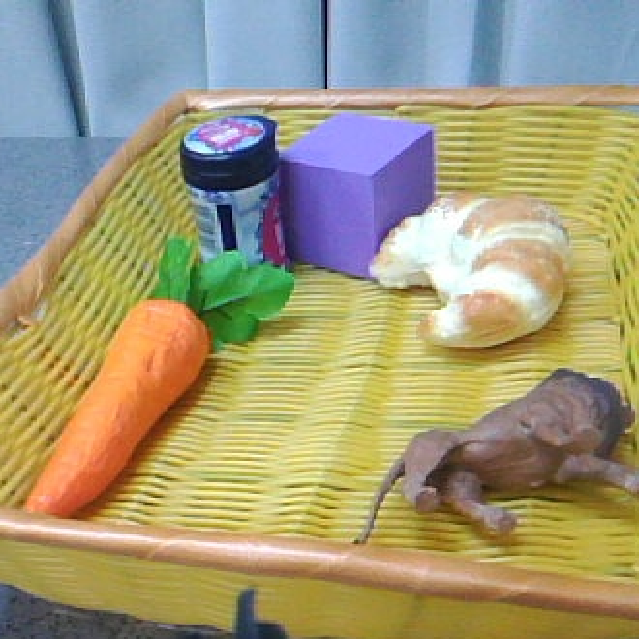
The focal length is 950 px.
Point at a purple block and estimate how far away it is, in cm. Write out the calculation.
Location: (357, 188)
Opposite edges: (359, 115), (359, 275)
Size in the image = 275 − 115 = 160 px
Physical size ≈ 8.6 cm
Depth = focal length × physical size / size in the image = 950 × 8.6 / 160 = 51.1 cm
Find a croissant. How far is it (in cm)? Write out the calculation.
Location: (479, 264)
Opposite edges: (370, 271), (570, 271)
Size in the image = 570 − 370 = 200 px
Physical size ≈ 9.5 cm
Depth = focal length × physical size / size in the image = 950 × 9.5 / 200 = 45.1 cm
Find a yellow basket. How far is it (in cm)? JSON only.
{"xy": [275, 562], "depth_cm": 24.9}
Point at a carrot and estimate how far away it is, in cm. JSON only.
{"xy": [124, 397], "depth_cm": 38.1}
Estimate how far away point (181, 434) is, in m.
0.404
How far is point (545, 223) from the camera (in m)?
0.438
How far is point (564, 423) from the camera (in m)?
0.336
